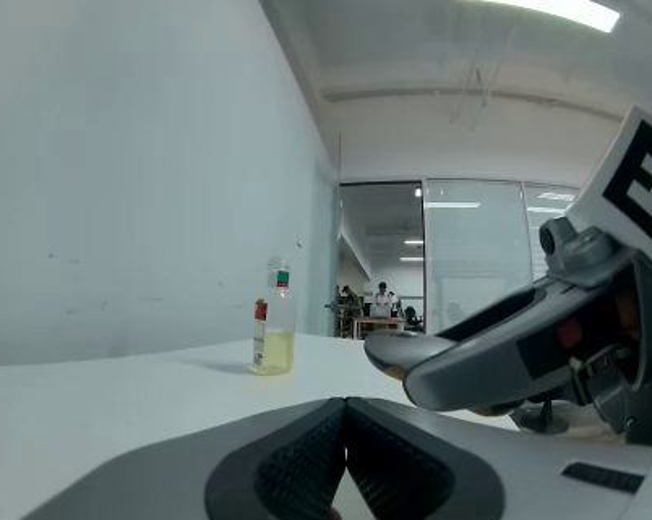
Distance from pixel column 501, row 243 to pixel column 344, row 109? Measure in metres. Around 2.200 metres.
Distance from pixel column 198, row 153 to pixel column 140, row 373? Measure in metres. Around 0.669 metres.
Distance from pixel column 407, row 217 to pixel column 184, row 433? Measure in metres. Around 2.986 metres.
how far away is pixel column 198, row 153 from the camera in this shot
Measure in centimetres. 71.8 centimetres.
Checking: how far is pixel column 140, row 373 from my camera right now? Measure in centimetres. Close to 30.2 centimetres.
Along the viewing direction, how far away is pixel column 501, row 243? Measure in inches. Estimated at 80.0 inches.
